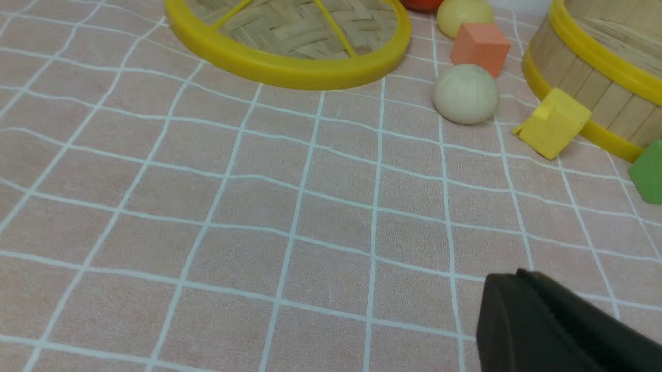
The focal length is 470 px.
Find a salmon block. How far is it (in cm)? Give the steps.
Position in the image: (479, 48)
Opposite edges: (455, 38), (507, 54)
Apparent size = sqrt((507 - 455)^2 + (54 - 38)^2) = 54 px
True size ≈ 4.8 cm
Distance from the camera = focal length * true size / apparent size = 470 * 4.8 / 54 = 41.8 cm
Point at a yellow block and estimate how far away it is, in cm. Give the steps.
Position in the image: (554, 123)
Opposite edges: (532, 147), (575, 100)
Apparent size = sqrt((575 - 532)^2 + (147 - 100)^2) = 64 px
True size ≈ 4.8 cm
Distance from the camera = focal length * true size / apparent size = 470 * 4.8 / 64 = 35.2 cm
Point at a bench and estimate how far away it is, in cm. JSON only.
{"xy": [258, 233], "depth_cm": 26.0}
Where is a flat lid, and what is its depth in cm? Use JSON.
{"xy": [289, 72], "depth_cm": 35.4}
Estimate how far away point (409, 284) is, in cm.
25.6
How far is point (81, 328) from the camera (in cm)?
20.7
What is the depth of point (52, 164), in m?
0.265
